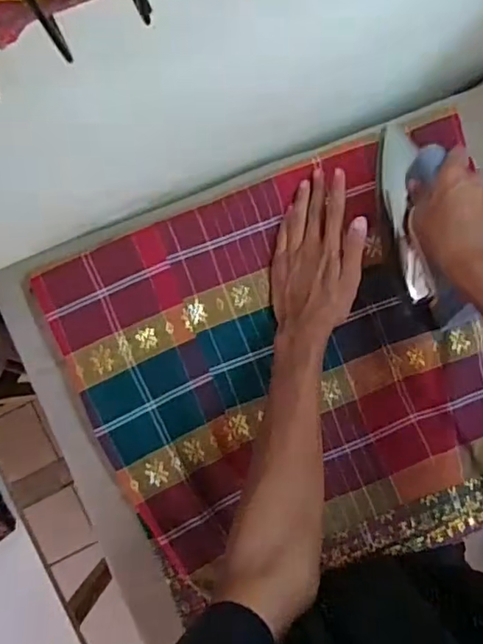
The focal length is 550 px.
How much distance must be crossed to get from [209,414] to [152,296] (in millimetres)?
140

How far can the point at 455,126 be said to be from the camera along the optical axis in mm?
592

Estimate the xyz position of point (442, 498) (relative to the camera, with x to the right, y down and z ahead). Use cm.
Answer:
(21.9, 19.2, 57.3)

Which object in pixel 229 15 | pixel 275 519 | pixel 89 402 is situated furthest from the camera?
pixel 89 402

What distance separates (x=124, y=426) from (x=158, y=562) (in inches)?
5.93

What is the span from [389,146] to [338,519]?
0.410 m

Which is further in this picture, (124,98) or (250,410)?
(250,410)

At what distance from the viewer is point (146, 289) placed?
1.921 feet

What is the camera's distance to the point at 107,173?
57.3cm

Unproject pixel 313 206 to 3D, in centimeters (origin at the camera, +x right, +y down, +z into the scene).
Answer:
(7.8, -12.5, 59.7)

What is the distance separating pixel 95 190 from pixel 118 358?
0.572 feet

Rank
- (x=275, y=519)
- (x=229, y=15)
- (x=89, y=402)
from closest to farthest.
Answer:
(x=275, y=519)
(x=229, y=15)
(x=89, y=402)

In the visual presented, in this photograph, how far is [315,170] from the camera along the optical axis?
2.003 ft

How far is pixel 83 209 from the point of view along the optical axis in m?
0.582

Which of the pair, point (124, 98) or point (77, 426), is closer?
point (124, 98)

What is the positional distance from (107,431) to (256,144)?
0.349m

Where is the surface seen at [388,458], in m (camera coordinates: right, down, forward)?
(0.159, 0.148, 0.577)

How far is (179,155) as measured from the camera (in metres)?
0.596

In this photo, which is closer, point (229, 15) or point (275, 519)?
point (275, 519)

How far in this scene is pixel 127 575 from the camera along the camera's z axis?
0.572m

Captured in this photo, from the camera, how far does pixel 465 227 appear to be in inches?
18.78

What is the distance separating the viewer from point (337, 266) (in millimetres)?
562

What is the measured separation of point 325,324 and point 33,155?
31.5cm
